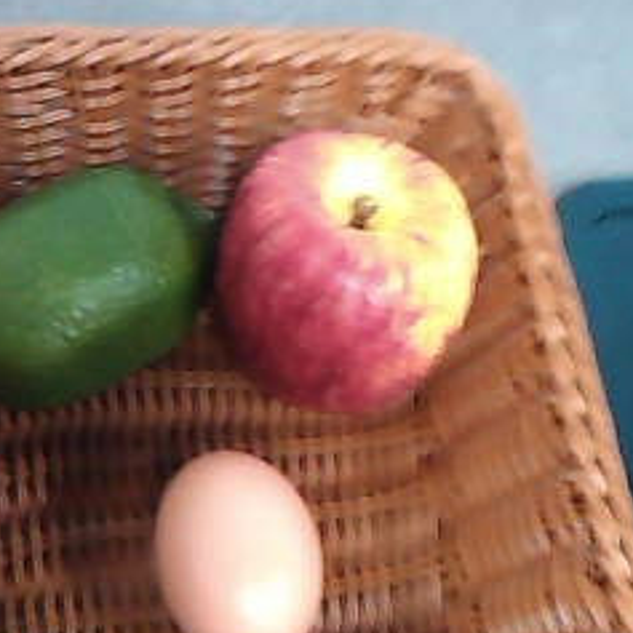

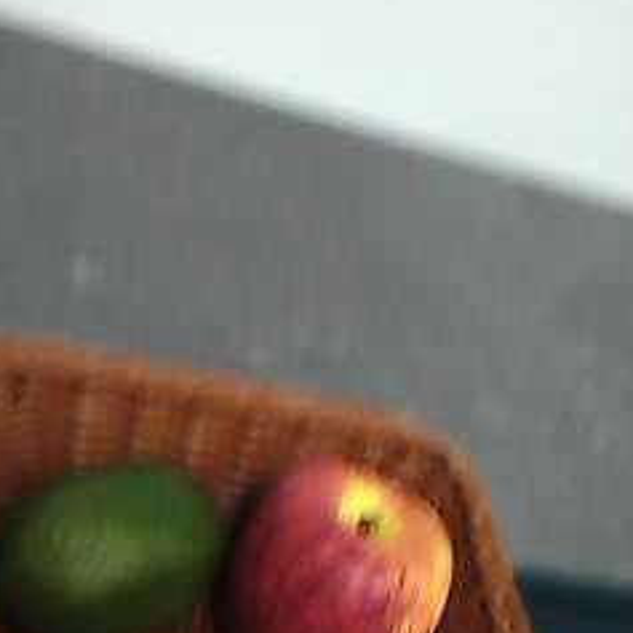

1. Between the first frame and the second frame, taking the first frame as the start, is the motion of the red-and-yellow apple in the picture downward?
yes
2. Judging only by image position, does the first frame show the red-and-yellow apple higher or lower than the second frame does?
higher
